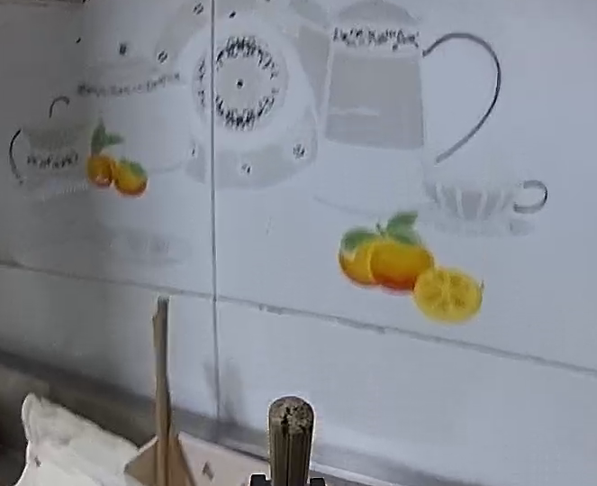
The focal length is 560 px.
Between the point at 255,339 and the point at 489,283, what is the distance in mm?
182

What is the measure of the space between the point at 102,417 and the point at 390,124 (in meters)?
0.36

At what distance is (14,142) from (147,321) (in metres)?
0.22

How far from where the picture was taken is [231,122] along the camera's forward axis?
1.267 feet

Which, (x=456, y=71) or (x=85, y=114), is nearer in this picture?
(x=456, y=71)

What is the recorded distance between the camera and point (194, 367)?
45.2 centimetres

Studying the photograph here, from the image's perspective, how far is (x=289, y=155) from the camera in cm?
37.5

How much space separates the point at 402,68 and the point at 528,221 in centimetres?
12.1

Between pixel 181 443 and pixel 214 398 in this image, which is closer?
pixel 181 443

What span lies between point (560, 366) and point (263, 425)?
9.46 inches

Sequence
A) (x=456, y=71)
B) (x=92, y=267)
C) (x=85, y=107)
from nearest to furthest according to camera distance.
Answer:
(x=456, y=71), (x=85, y=107), (x=92, y=267)

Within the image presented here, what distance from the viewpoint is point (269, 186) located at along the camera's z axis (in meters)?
0.39

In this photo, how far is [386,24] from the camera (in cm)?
32.9

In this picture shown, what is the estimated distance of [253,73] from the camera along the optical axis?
1.218 ft

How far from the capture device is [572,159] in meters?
0.30

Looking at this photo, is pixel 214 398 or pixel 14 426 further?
pixel 14 426

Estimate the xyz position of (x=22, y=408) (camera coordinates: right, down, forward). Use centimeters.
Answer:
(-30.0, 16.7, 52.6)

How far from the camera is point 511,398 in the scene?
0.35 m

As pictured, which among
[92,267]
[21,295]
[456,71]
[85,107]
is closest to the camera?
[456,71]

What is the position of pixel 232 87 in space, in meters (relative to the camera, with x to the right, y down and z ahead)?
(-0.045, -0.110, 0.380)

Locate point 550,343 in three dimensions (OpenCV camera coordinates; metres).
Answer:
(0.164, 0.059, 0.330)

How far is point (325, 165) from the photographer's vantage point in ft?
1.20

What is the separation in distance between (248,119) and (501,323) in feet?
0.71
